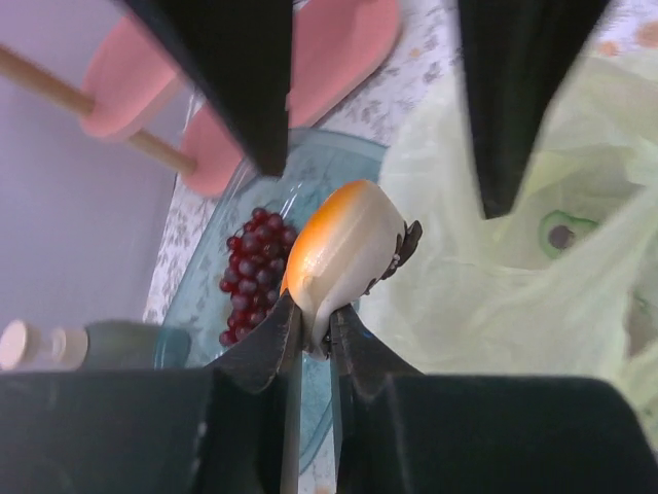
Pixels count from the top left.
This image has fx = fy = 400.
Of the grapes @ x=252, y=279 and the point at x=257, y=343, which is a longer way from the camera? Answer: The grapes @ x=252, y=279.
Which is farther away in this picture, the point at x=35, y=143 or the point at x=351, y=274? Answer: The point at x=35, y=143.
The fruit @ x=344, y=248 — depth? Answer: About 11.0 centimetres.
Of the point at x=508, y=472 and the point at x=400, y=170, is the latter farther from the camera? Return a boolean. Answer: True
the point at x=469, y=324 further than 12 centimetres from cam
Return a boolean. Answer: True
